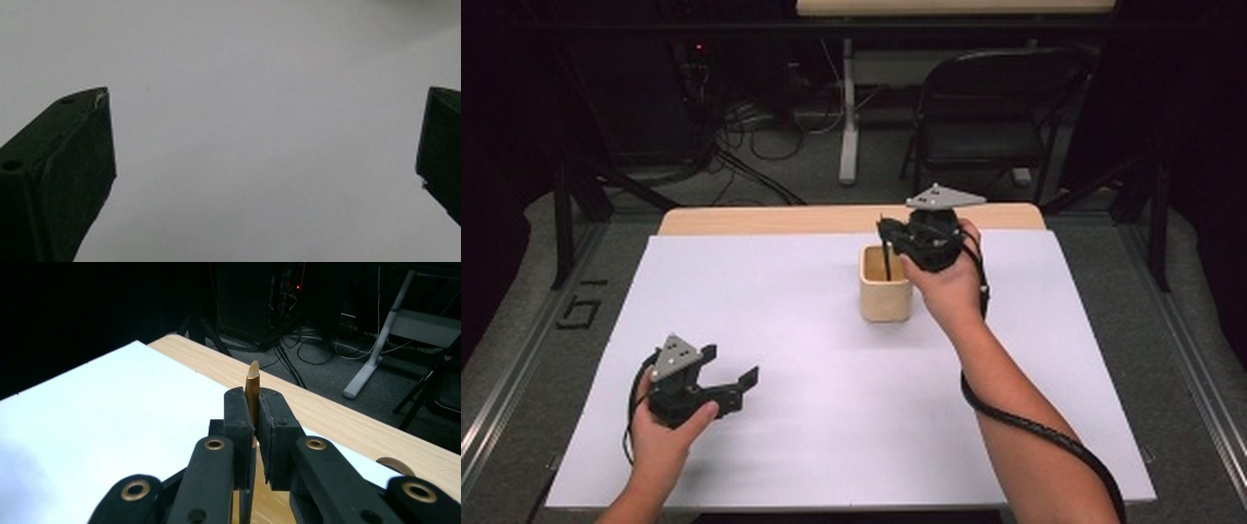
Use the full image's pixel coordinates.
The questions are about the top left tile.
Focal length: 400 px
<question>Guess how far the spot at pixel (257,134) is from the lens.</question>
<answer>201 millimeters.</answer>
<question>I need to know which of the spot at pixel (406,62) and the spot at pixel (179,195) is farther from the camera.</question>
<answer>The spot at pixel (406,62) is more distant.</answer>
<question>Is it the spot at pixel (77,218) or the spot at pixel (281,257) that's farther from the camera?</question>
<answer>It's the spot at pixel (281,257).</answer>
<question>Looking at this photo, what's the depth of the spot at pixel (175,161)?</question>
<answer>Somewhere near 188 millimeters.</answer>
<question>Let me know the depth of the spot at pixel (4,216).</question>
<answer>I'd say 70 millimeters.</answer>
